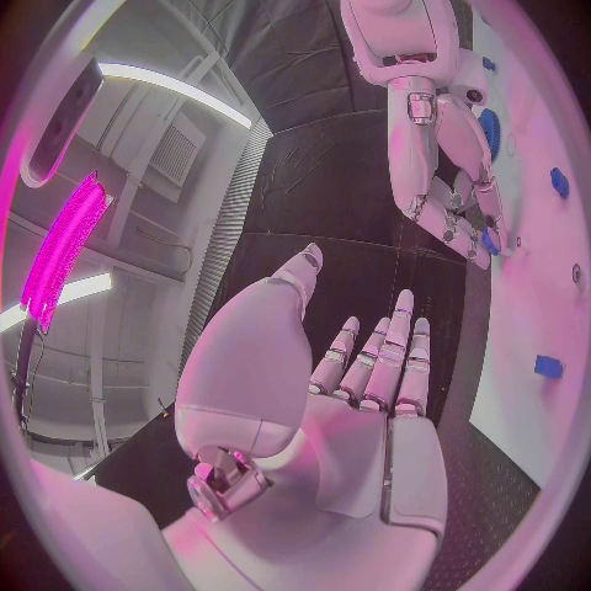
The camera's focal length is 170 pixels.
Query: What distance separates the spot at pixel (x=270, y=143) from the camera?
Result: It's about 1.13 m away.
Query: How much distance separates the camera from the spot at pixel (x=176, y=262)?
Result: About 1.54 m.
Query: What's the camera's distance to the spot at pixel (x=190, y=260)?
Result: 1.59 m, roughly.
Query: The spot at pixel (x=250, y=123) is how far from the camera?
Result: That's 1.42 m.
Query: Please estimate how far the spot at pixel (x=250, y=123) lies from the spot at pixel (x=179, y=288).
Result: About 1.67 m, straight-line.
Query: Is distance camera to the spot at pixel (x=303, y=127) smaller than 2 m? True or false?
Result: True
